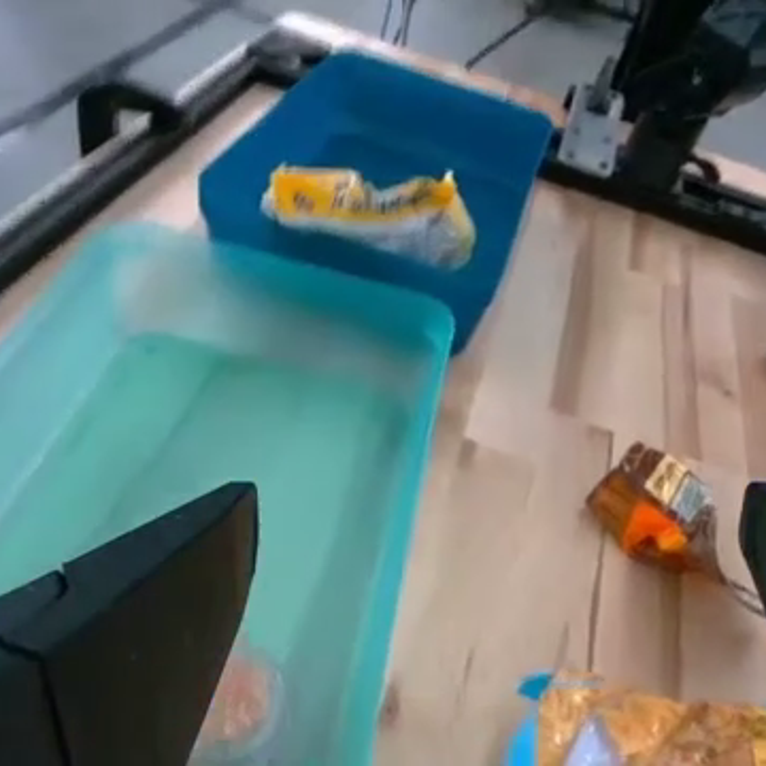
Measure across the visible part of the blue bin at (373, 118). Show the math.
True size ≈ 20.1 cm
Edge pixels: (262, 121), (514, 240)
Size in pixels = √((514 − 262)² + (240 − 121)²) = 279 px
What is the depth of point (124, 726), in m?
0.071
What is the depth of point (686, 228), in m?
0.621
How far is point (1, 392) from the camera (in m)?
0.295
